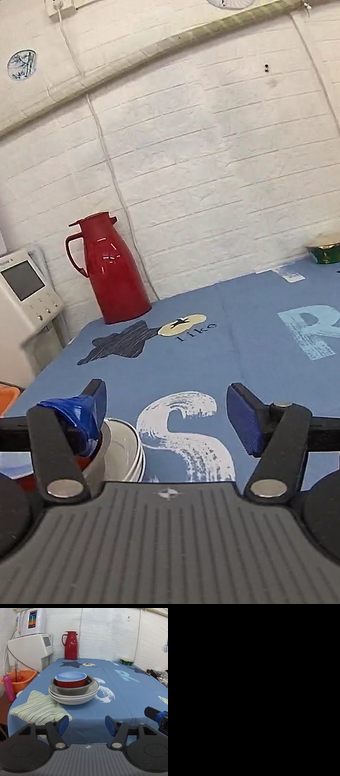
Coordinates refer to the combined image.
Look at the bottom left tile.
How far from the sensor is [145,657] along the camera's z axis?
99.7 centimetres

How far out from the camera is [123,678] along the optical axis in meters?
0.55

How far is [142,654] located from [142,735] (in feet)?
4.09

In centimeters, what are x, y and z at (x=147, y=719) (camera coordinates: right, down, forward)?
(21.7, 9.4, 27.0)

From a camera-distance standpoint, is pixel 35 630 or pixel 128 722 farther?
pixel 35 630

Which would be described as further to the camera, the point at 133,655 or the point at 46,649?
the point at 133,655

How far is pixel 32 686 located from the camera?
1.351 ft

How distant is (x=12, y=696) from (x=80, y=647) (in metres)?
0.80

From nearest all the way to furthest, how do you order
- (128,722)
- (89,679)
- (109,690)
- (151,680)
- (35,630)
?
(128,722) → (89,679) → (109,690) → (151,680) → (35,630)

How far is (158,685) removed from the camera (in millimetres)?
518

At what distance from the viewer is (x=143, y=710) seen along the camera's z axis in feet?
0.98

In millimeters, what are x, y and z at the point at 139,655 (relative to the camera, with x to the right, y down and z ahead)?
(679, -462, 985)

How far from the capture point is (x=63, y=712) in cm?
28.0

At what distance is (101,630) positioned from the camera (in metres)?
0.86

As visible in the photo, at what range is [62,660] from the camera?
2.945 feet

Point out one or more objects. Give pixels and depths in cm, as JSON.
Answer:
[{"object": "blue printed tablecloth", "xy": [112, 688], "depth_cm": 42.9}]

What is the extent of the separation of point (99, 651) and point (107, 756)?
1.06m

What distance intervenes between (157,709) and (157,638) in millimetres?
1149
